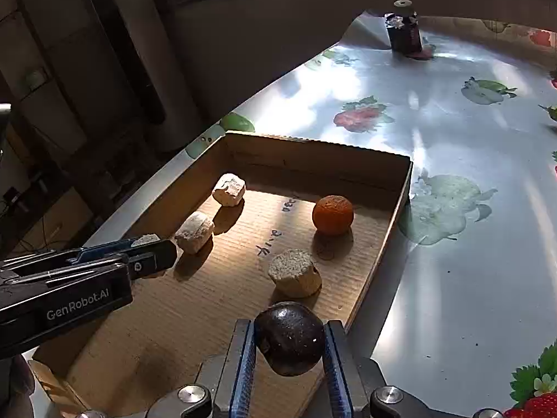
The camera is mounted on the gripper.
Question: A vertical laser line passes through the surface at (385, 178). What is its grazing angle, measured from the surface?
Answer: 15 degrees

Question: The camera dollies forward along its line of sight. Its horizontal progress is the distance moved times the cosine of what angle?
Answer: 42 degrees

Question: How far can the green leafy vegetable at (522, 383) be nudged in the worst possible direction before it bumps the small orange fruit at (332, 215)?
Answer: 15.9 cm

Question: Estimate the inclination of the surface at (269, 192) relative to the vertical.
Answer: 90 degrees

